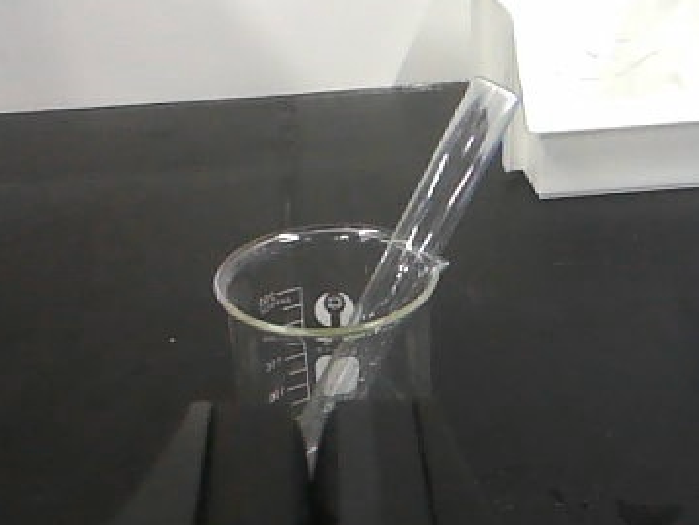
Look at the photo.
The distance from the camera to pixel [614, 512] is 0.365 m.
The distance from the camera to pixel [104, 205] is 0.640 m.
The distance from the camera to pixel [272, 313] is 0.364 m.
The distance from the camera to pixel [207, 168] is 0.690 m.
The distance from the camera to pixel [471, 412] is 0.421 m.
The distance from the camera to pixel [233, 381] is 0.449 m.
